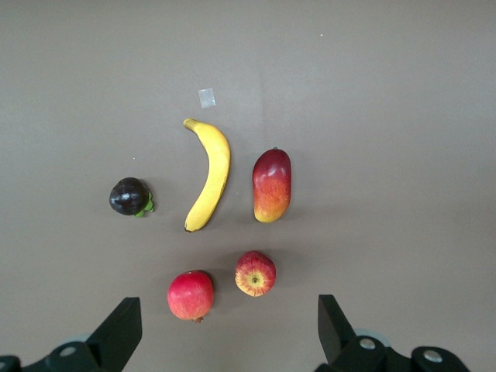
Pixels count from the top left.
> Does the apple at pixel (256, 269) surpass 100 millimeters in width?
No
